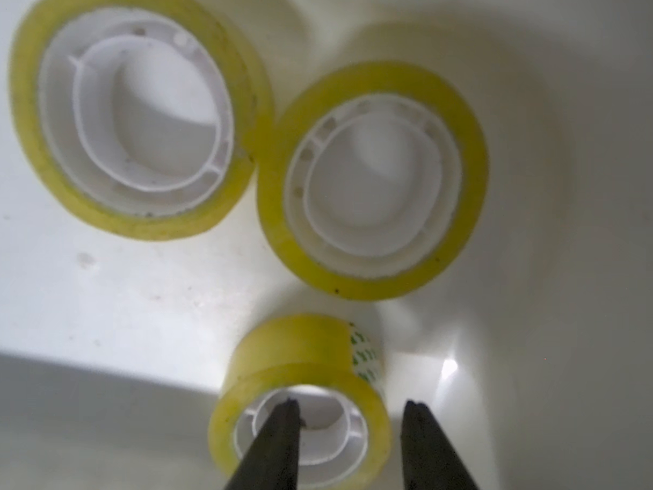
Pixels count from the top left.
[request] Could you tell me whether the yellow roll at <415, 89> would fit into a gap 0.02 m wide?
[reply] No
